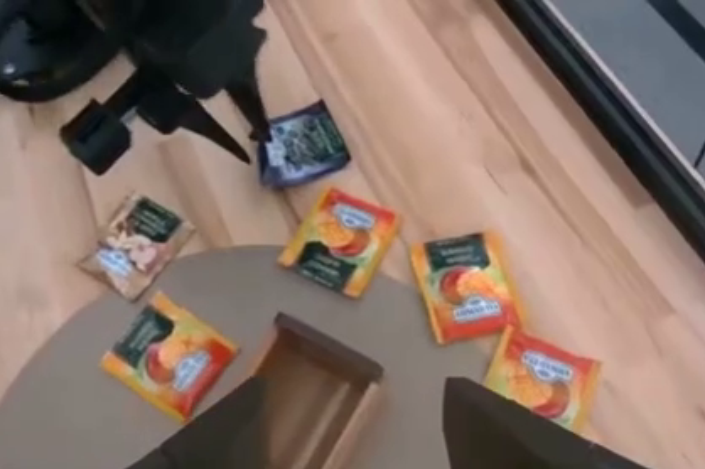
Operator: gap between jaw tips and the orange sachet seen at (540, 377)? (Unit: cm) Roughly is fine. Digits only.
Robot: 28
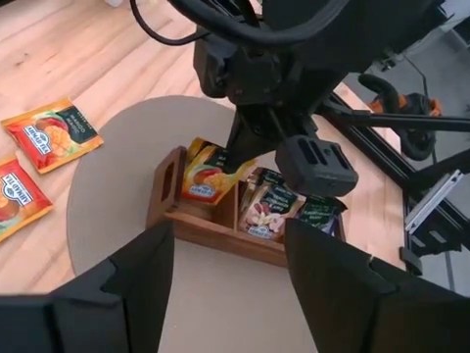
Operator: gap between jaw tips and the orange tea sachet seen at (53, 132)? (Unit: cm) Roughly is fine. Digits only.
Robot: 28
